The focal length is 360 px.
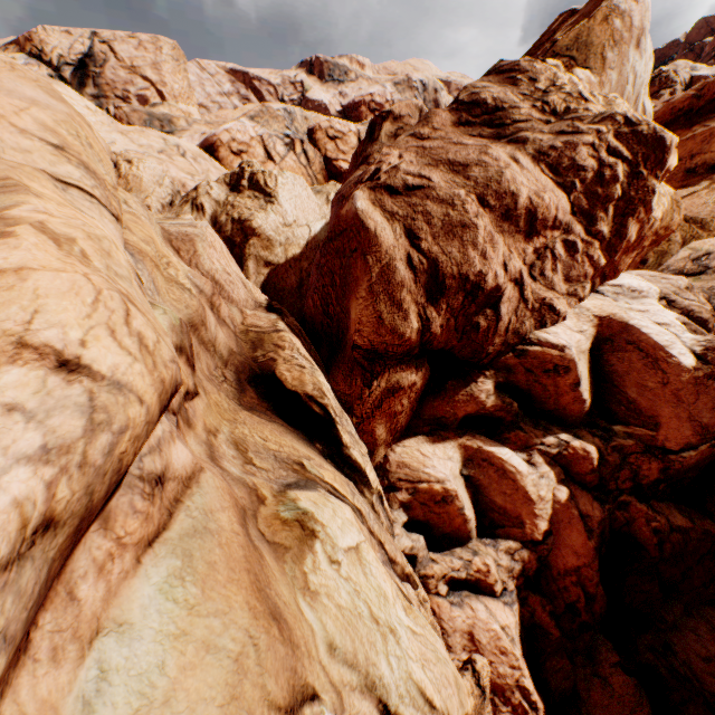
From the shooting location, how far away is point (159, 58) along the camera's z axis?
75.4 meters

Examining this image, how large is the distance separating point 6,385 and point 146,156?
3505 centimetres

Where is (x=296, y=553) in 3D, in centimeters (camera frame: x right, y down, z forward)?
(-104, 335, 611)

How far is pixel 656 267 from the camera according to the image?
73.5 ft

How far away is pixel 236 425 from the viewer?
344 inches

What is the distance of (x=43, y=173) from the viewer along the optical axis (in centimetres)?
692

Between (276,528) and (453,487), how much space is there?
7.47m

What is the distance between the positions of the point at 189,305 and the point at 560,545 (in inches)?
564

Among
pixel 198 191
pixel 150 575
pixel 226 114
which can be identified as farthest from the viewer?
pixel 226 114

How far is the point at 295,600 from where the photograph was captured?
5.24 metres

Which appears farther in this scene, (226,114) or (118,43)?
(118,43)

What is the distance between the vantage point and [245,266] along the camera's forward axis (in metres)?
21.7

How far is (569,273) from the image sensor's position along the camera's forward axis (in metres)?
14.7

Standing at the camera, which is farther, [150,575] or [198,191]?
[198,191]

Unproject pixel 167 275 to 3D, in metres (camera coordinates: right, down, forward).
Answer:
(-5.58, -2.40, 10.47)

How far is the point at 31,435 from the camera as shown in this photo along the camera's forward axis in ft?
9.62

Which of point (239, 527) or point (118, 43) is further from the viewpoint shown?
point (118, 43)

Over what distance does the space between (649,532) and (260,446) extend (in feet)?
44.5

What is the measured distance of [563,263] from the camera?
1457cm

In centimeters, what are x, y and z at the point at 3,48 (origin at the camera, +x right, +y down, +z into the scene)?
(-6967, -6086, 7044)

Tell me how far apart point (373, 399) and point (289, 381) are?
3.52 m

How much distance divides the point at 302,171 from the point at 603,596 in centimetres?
4842

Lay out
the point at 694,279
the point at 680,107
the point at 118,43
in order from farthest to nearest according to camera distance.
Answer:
the point at 118,43, the point at 680,107, the point at 694,279
